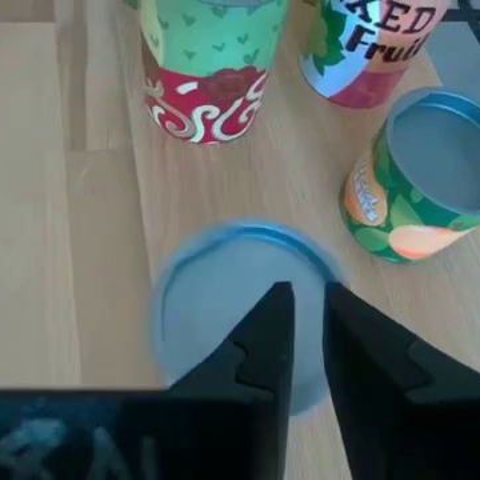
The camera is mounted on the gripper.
The depth of the green can located at (432, 180) is 17.8 cm.
Laterally, the green can located at (432, 180) lies away from the gripper tips by 5.9 cm to the right.
The gripper, to aim squarely at the green can located at (432, 180), must move in the image up.
